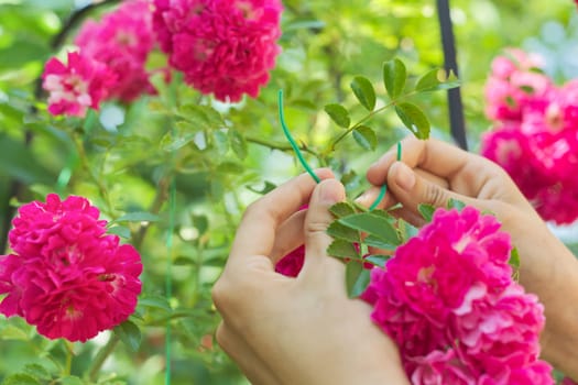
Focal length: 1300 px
Query: Please work out how wide the pink rose flower at (x=76, y=84) is.
Result: 48 mm
Query: How long does the green leaf at (x=372, y=226) measure from end to end?
Result: About 35 mm, I think.
Query: Camera distance of the green leaf at (x=372, y=226)?
Result: Estimated at 731 mm.
Query: Which one's nearer, the pink rose flower at (x=76, y=84) or the green plastic tie at (x=305, y=162)?
Result: the green plastic tie
